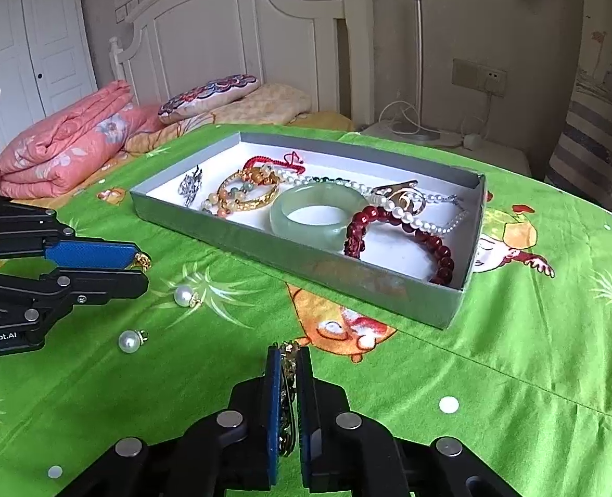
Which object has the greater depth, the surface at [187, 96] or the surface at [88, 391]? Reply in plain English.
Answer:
The surface at [187, 96], it's more distant.
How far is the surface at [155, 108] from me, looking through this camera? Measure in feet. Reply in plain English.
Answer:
It's 4.0 ft away.
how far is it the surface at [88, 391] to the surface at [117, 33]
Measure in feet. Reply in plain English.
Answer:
Approximately 7.0 ft.
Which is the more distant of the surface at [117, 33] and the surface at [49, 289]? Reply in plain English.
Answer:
Looks like the surface at [117, 33].
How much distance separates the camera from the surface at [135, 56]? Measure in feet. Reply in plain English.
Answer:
Somewhere near 4.5 ft.
